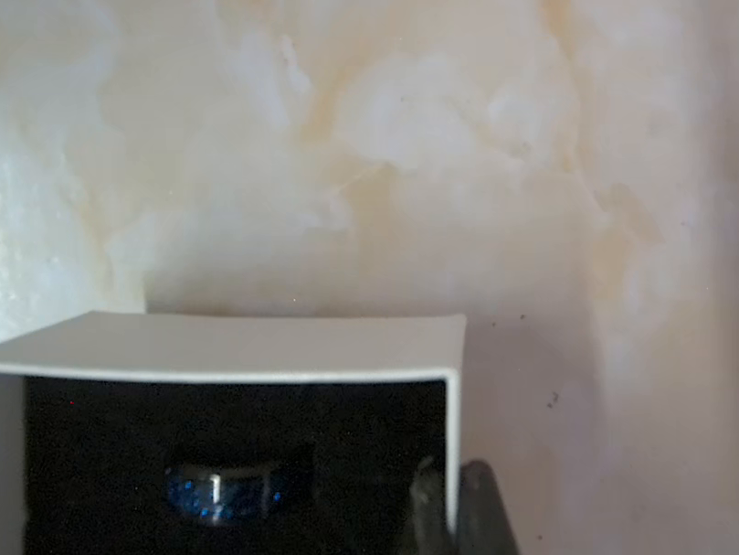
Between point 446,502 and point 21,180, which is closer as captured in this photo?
point 446,502

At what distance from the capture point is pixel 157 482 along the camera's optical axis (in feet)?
0.377

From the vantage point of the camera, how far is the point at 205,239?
138 millimetres

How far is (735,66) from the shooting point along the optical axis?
0.446 ft

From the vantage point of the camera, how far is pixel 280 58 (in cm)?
13.4

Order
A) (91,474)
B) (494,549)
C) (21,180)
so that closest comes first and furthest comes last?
(494,549)
(91,474)
(21,180)

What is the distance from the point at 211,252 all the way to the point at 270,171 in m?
0.020

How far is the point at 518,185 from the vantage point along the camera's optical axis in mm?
138

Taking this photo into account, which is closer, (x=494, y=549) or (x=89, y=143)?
(x=494, y=549)

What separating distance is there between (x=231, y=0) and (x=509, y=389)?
0.102m

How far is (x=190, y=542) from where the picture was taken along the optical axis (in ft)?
0.377

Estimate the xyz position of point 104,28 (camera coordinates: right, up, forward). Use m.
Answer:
(-0.056, 0.050, 0.133)

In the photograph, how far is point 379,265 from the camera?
0.140m

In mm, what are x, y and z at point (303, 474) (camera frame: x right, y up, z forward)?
(-10, -29, 112)

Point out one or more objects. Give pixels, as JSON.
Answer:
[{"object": "box", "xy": [207, 354]}]

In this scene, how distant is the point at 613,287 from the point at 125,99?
0.380ft

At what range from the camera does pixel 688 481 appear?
0.484 feet

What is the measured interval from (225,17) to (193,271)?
2.03 inches
